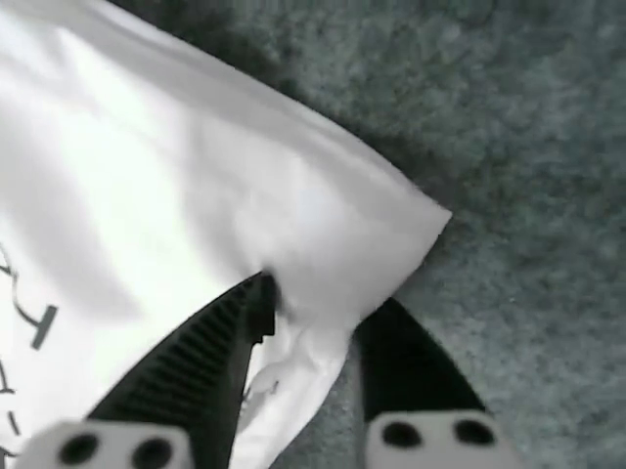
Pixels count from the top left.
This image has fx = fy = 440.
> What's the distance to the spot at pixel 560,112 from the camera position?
That's 3.8 in.
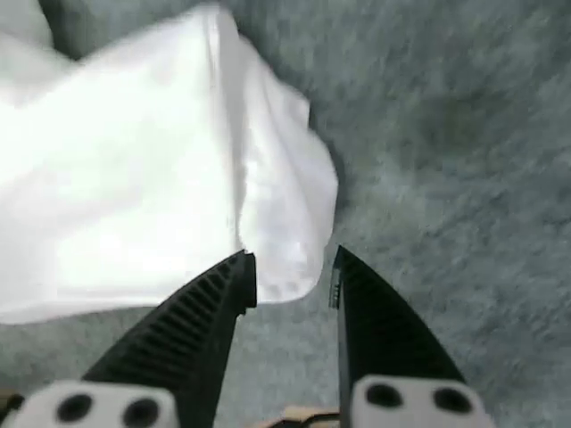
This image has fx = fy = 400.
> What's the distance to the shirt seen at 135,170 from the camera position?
That's 5.7 in.
